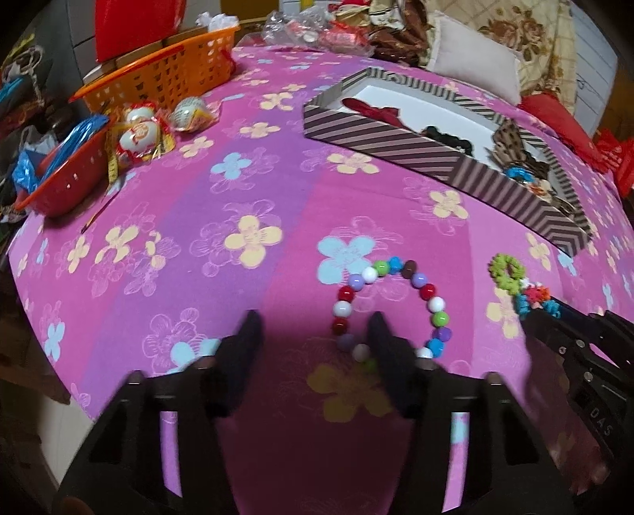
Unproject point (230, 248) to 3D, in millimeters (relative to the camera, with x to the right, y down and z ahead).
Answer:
(-54, -7, 154)

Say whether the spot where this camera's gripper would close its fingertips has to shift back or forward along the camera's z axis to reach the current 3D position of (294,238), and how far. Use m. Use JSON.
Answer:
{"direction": "forward", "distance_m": 0.028}

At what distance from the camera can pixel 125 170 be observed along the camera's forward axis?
8.40 inches

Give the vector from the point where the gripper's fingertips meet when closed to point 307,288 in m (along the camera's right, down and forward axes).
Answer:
(-0.003, -0.018, 0.009)

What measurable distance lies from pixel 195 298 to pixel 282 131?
0.641 ft

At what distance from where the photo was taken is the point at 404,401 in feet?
0.213

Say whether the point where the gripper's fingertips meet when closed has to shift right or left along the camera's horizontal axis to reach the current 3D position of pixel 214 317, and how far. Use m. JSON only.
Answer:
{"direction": "left", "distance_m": 0.056}

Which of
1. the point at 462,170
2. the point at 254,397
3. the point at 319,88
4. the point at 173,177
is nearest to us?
the point at 254,397

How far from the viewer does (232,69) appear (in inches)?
14.22

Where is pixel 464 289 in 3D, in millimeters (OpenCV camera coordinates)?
(99, 20, 138)

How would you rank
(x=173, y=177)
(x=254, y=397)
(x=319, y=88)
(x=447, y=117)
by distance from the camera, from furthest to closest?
(x=319, y=88) > (x=447, y=117) > (x=173, y=177) > (x=254, y=397)

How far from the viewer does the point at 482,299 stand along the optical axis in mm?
134

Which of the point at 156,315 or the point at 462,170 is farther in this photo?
the point at 462,170

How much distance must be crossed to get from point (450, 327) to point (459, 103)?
0.358 metres

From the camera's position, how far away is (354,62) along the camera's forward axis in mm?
464

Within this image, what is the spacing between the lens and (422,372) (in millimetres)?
70

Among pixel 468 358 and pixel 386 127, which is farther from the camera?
pixel 386 127

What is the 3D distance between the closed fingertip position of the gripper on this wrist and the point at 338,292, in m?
0.023

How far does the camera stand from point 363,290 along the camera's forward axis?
0.139 meters

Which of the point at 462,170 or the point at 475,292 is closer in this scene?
the point at 475,292

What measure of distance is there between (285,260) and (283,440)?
0.338ft

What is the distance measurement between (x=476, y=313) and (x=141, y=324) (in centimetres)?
21.3

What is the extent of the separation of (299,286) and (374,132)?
5.80 inches

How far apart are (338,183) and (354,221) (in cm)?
4.2

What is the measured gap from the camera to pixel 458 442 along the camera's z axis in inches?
3.42

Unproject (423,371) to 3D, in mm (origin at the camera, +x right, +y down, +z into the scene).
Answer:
(37, 38, 71)

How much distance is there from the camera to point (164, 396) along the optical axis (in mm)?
63
